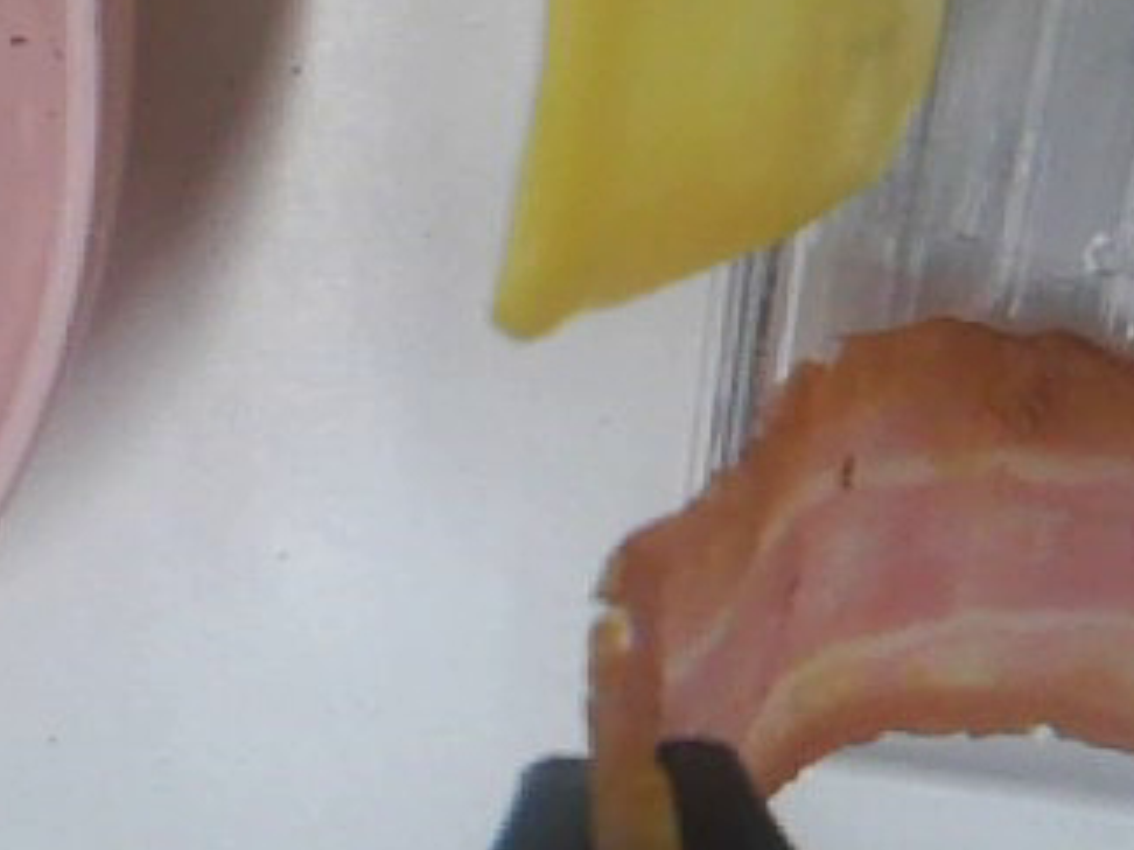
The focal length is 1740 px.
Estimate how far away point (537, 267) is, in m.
0.10
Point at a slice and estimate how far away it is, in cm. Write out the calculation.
Position in the image: (974, 533)
Edge pixels: (993, 330), (1020, 728)
Span in pixels = √((1020 − 993)² + (728 − 330)²) = 399 px
Physical span ≈ 4.2 cm
Depth = focal length × physical span ÷ span in pixels = 1740 × 4.2 ÷ 399 = 18.3 cm
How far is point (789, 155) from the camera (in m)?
0.11
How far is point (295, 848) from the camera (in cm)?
21.9
